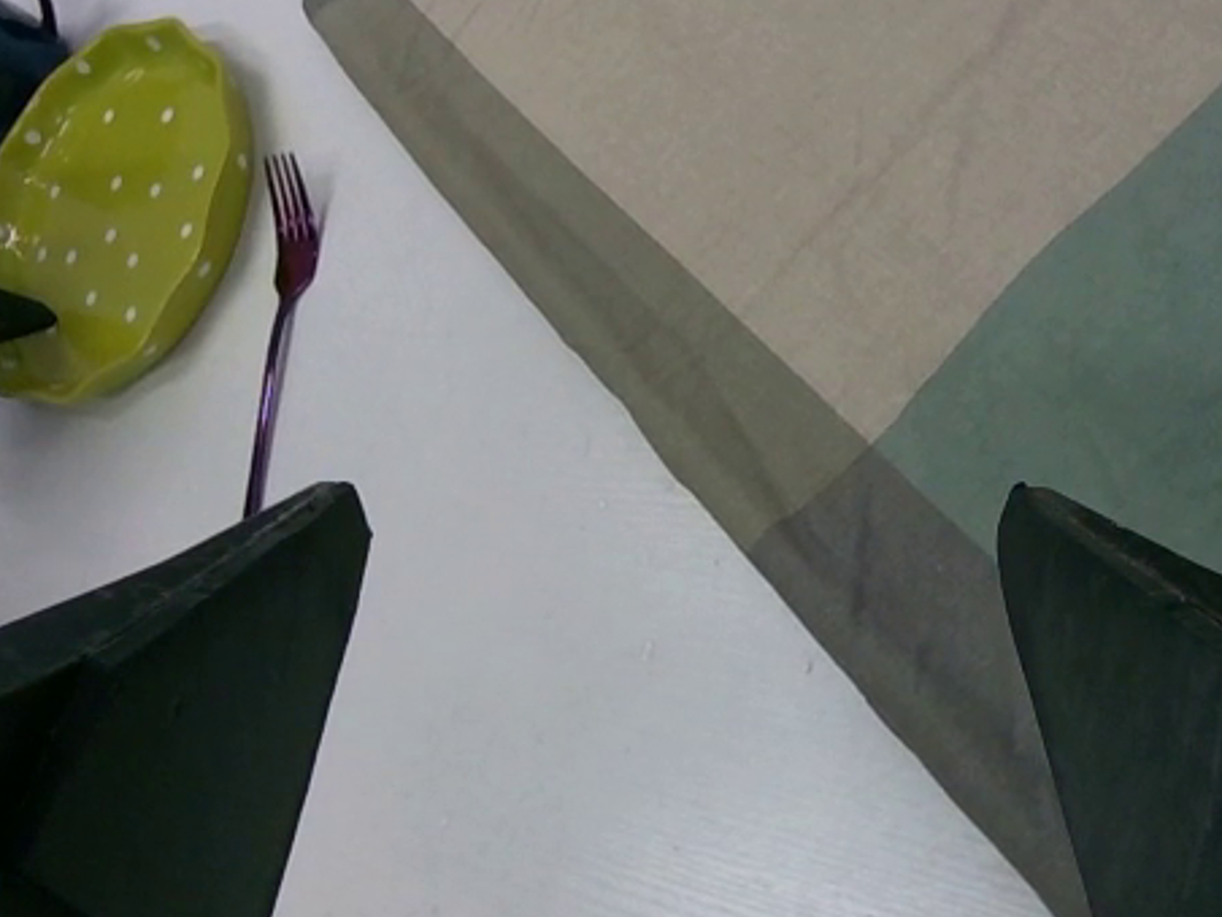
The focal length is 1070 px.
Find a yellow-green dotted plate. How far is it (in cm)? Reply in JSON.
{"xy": [109, 212], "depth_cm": 51.8}
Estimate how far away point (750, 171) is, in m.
0.35
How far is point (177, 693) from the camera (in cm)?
9.6
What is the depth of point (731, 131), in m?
0.36
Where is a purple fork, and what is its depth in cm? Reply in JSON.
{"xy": [296, 223], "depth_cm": 45.7}
